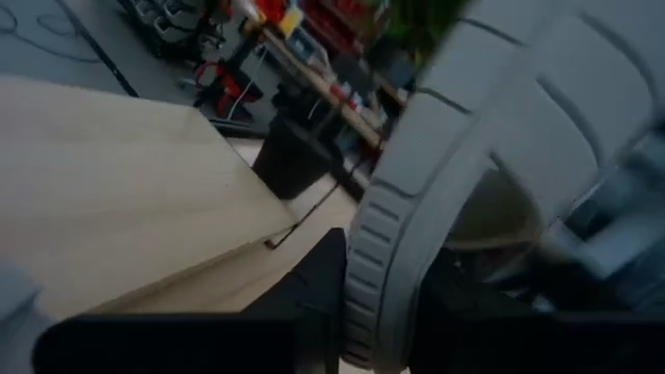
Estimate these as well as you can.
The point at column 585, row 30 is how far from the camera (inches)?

2.5in

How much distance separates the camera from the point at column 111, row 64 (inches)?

85.8in

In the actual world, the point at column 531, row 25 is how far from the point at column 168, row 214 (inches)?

10.9in

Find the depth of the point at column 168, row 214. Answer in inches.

10.8in

